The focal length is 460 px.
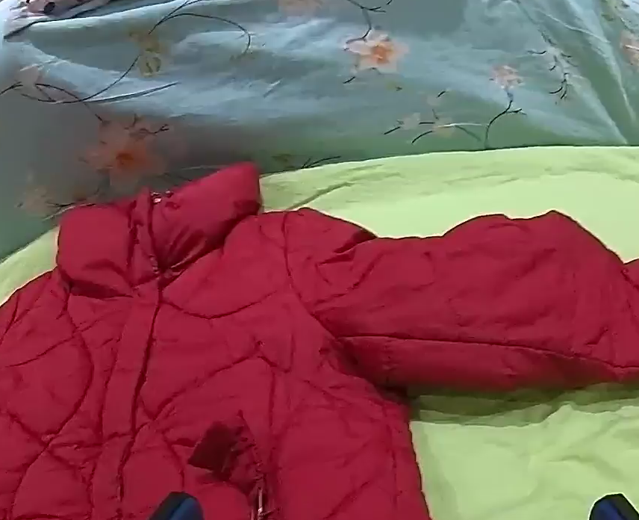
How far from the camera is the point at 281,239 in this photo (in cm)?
43.6

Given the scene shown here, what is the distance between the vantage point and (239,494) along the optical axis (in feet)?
0.820

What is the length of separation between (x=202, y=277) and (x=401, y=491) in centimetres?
29.9

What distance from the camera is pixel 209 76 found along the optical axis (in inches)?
19.84

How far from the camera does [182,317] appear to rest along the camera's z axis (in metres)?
0.413

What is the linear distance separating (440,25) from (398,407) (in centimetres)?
47.3

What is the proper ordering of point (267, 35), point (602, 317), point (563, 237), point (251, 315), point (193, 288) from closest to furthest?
point (602, 317), point (563, 237), point (251, 315), point (193, 288), point (267, 35)

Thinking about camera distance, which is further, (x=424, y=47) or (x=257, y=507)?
(x=424, y=47)

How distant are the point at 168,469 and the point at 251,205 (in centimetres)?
29.8

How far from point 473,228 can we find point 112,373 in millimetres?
331

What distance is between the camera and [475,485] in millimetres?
242

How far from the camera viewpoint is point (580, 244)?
0.321 meters

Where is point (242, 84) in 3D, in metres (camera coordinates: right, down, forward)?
(-0.095, -0.209, 0.512)

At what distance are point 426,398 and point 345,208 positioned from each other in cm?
27.4

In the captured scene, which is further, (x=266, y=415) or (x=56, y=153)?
(x=56, y=153)

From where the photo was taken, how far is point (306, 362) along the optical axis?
0.317 meters

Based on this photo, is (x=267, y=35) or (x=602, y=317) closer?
(x=602, y=317)

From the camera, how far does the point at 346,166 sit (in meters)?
0.555

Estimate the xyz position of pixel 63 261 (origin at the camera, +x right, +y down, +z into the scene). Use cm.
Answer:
(-30.3, -1.4, 48.7)

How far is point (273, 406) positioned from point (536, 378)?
0.571 ft

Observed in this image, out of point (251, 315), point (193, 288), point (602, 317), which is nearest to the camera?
point (602, 317)

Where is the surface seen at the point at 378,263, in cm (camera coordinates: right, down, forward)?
(4.5, 0.2, 34.9)

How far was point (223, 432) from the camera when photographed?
0.255 meters
